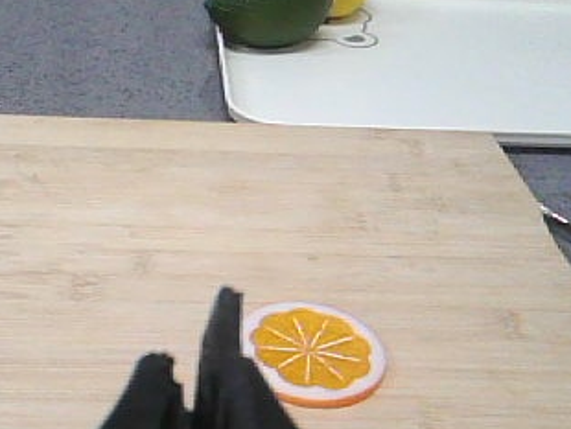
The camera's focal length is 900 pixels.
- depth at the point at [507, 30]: 72.6 centimetres
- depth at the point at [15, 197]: 42.2 centimetres
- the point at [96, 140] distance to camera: 47.7 centimetres
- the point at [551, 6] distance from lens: 77.7 centimetres
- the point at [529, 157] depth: 54.9 centimetres
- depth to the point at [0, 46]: 61.6 centimetres
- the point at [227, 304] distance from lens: 13.7 centimetres
